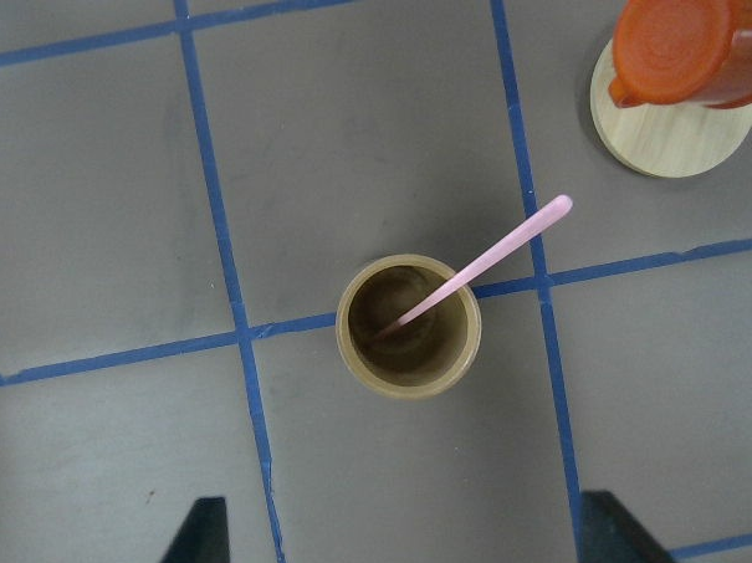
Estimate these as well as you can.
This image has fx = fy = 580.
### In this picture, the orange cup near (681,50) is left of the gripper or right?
right

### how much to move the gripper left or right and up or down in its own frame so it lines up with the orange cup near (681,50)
15.1 centimetres right; 16.7 centimetres up

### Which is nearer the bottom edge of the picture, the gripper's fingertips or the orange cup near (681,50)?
the gripper's fingertips

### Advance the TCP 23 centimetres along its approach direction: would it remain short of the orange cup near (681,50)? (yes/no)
no

